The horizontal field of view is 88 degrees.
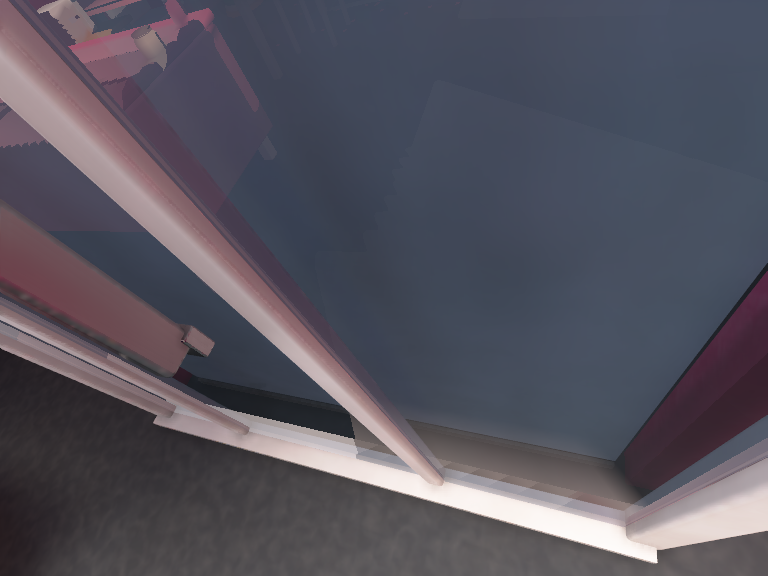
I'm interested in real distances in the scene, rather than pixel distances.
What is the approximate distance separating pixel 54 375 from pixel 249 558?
1.414 meters

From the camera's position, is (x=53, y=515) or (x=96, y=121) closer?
(x=96, y=121)

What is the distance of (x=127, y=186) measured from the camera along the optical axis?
25.2cm

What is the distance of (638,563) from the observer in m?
0.929

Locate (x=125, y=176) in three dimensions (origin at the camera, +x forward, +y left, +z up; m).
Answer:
(0.243, 0.159, 0.068)

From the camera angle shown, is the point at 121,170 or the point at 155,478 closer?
the point at 121,170

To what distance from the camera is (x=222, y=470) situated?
1.362 meters

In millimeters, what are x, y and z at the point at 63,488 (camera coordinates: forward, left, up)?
(1507, 1217, -761)

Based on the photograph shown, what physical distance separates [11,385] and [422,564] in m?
2.123

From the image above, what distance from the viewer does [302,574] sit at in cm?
111.5

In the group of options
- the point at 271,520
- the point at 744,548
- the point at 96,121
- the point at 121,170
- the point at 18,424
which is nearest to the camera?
the point at 96,121

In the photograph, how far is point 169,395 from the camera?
1.073 m

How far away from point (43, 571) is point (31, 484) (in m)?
0.371

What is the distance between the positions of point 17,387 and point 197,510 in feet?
4.338

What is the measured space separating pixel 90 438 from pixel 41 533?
0.330 metres

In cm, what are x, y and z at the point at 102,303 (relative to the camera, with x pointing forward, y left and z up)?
(32.9, 23.3, -1.3)

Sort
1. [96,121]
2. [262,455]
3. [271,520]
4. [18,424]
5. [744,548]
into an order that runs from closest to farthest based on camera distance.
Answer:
[96,121] < [744,548] < [271,520] < [262,455] < [18,424]

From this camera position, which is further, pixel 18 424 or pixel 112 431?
pixel 18 424

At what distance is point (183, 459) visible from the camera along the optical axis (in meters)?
1.430

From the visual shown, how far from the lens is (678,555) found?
917 millimetres

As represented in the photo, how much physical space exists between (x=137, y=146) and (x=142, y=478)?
1596mm

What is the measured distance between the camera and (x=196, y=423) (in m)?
1.453

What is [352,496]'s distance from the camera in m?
1.194
